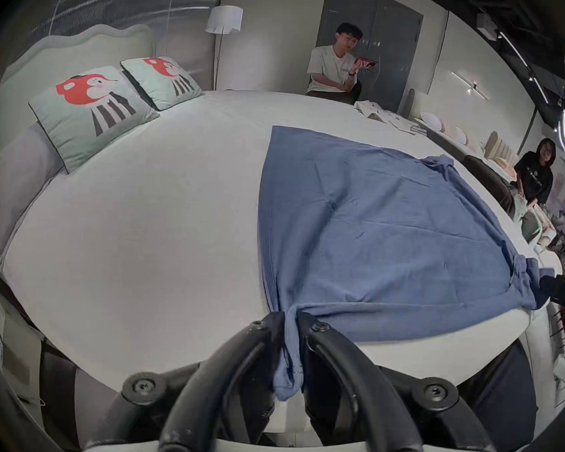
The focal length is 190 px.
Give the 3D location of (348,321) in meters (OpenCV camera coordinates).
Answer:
(0.052, 0.077, 0.134)

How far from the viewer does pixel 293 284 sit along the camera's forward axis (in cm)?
15.9

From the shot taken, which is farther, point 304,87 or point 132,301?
point 304,87

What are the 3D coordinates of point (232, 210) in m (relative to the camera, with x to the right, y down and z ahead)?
(-0.061, -0.019, 0.227)

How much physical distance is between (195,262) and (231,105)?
28.08 inches

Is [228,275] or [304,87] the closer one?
[228,275]

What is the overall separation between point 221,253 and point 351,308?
13.1cm

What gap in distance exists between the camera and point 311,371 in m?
0.072

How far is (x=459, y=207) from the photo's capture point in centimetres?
30.0

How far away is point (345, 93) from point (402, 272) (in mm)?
1703

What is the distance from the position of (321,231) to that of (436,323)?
163 mm

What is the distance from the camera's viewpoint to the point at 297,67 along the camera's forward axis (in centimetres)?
200.7

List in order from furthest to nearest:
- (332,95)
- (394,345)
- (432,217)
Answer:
(332,95), (432,217), (394,345)

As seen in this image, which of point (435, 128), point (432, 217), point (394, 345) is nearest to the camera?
point (394, 345)

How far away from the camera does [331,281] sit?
6.47 inches

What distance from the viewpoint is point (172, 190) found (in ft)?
0.810

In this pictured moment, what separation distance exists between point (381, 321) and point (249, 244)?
146 millimetres

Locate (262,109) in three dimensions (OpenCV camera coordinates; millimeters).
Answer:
(-78, -426, 618)

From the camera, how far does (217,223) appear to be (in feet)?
0.691

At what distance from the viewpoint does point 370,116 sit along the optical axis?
0.805 metres

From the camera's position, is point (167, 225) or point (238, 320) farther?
point (167, 225)

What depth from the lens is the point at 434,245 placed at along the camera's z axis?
20.9cm

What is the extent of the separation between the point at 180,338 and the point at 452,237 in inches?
14.93
